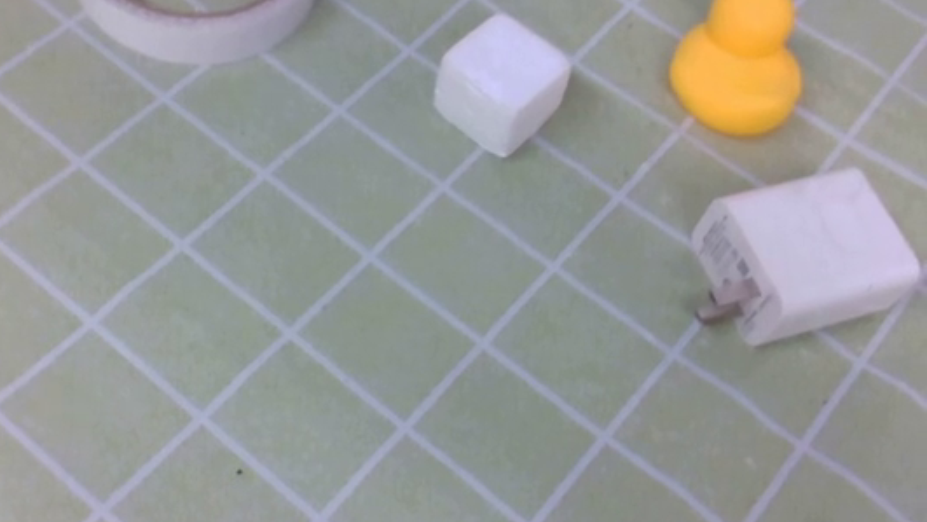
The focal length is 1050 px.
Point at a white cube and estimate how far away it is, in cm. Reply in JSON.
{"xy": [503, 82], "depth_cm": 37.1}
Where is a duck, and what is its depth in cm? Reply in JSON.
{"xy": [737, 54], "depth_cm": 38.6}
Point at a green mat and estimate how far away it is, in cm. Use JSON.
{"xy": [332, 334], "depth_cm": 35.0}
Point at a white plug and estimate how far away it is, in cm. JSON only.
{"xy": [805, 255], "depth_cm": 34.2}
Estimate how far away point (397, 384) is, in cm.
34.2
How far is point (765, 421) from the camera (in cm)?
34.4
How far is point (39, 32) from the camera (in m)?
0.40
